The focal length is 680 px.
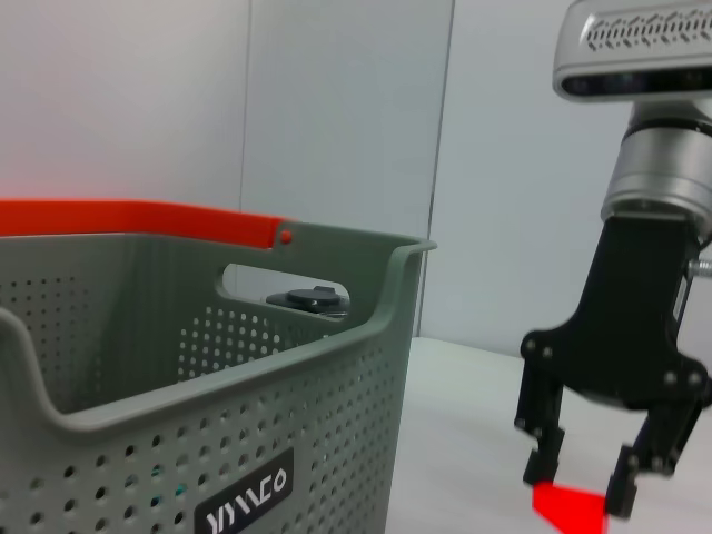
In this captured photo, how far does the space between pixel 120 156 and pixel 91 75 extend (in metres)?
0.059

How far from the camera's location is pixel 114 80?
479mm

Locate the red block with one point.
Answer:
[570,511]

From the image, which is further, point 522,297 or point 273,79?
point 522,297

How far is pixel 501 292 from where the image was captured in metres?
0.899

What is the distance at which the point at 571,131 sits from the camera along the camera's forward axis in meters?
0.841

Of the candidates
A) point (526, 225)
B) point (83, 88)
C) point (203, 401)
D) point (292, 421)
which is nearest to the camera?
point (203, 401)

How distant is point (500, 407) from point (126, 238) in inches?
15.91

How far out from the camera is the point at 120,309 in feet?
1.629

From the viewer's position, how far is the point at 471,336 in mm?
924

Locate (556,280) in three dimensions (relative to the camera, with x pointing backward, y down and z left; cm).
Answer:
(-86.8, 1.2, -26.6)

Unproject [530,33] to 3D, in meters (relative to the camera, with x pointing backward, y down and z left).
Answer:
(-0.850, -0.296, -0.226)

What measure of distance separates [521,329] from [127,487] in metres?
0.744

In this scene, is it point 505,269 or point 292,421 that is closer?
point 292,421

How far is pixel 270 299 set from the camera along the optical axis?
0.572 m

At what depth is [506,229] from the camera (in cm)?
88.7

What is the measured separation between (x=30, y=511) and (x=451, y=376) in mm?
628

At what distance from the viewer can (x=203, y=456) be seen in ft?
0.775
